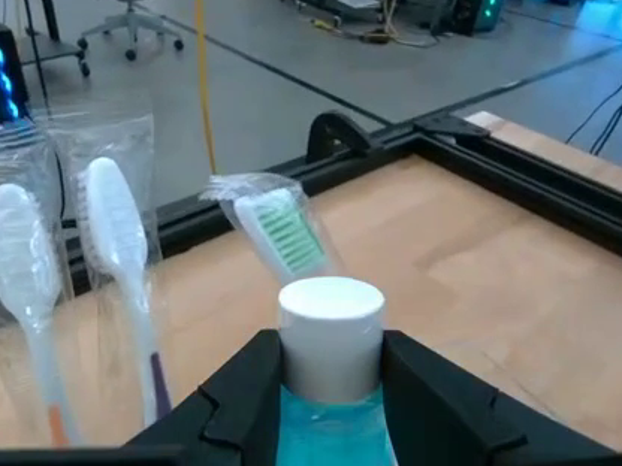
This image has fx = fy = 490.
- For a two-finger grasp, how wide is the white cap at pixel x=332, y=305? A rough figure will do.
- About 2cm.
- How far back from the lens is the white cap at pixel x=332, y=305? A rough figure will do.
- About 10cm.
